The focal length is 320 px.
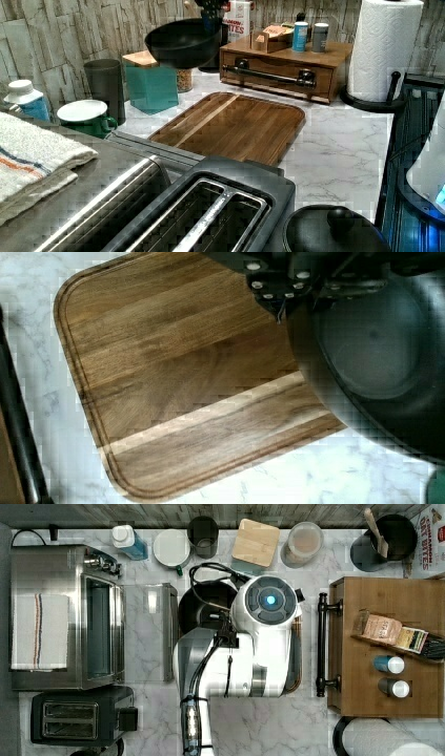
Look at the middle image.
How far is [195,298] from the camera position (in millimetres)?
424

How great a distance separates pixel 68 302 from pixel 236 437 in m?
0.275

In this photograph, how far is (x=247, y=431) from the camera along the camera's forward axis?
15.80 inches

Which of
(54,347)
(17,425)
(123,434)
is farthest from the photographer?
(54,347)

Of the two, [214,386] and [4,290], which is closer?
[214,386]

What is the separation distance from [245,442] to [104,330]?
228mm

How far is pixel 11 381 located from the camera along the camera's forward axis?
0.338 meters

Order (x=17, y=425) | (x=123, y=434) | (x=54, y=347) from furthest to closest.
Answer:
(x=54, y=347)
(x=123, y=434)
(x=17, y=425)

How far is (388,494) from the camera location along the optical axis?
403 mm

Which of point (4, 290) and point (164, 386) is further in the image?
point (4, 290)

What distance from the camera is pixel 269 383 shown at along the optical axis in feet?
1.346

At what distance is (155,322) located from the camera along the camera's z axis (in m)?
0.418

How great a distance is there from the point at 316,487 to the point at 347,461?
2.03 inches

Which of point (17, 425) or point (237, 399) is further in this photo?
point (237, 399)

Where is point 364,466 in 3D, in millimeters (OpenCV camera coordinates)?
(172, 115, 407)

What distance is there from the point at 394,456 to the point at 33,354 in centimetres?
48.1

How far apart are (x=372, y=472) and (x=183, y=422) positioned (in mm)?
245

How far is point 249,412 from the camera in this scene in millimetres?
404

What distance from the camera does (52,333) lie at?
42.8cm

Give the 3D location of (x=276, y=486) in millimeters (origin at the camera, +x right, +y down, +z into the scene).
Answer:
(61, 139, 403)

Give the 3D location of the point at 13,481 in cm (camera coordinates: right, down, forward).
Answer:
(-24.8, 12.3, 37.3)

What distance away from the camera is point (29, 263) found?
0.440 metres

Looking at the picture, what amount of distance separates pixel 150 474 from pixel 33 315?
0.261m
